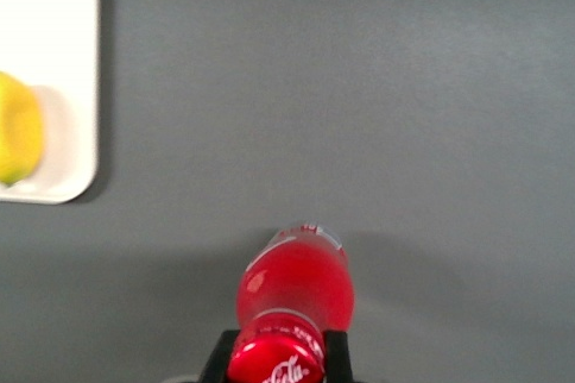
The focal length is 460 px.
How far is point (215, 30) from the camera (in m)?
0.358
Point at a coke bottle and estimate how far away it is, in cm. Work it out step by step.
Position in the image: (296, 287)
Edges: (237, 317), (342, 330)
Span in the image = sqrt((342 - 237)^2 + (330 - 317)^2) = 106 px
Physical span: about 3.9 cm
Distance from the camera = focal length * physical span / span in the image = 460 * 3.9 / 106 = 16.9 cm
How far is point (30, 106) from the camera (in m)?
0.343
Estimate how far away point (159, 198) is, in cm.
37.6
